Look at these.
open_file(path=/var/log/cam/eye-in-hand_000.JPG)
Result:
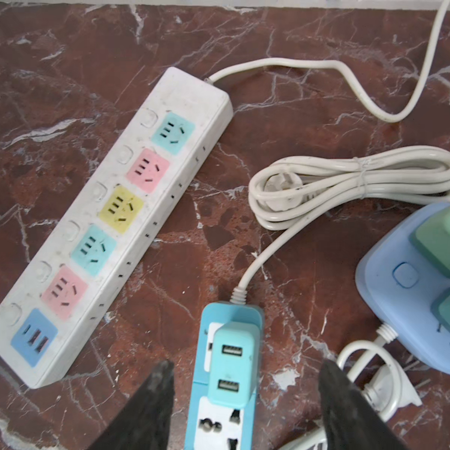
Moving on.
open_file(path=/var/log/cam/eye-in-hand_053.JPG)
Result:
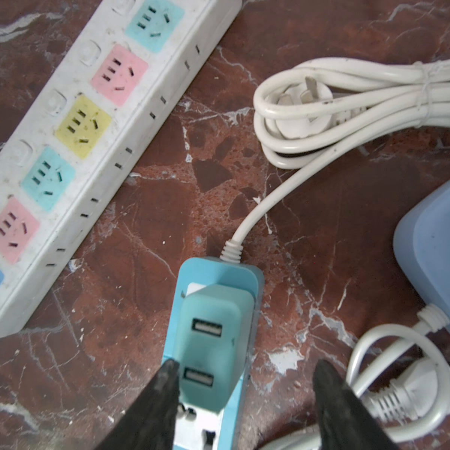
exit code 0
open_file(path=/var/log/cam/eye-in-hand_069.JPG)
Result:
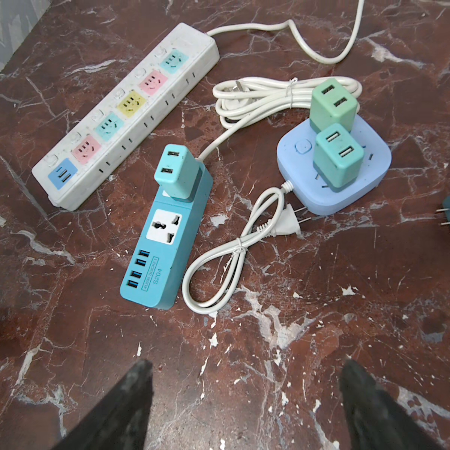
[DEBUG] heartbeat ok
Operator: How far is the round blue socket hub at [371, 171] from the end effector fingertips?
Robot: around 0.229m
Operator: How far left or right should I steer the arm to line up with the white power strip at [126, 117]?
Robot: 0.155m to the left
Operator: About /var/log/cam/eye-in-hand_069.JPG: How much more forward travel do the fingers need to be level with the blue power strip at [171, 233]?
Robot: around 0.183m
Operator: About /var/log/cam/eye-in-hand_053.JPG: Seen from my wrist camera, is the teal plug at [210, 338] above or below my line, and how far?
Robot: 0.005m up
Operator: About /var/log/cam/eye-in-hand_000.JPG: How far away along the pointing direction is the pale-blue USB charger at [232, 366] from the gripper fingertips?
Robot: around 0.038m
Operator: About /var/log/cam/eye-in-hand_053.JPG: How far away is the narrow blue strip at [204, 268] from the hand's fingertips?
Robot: around 0.066m
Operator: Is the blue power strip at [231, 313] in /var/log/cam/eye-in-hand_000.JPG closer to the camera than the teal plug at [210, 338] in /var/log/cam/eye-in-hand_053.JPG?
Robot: no
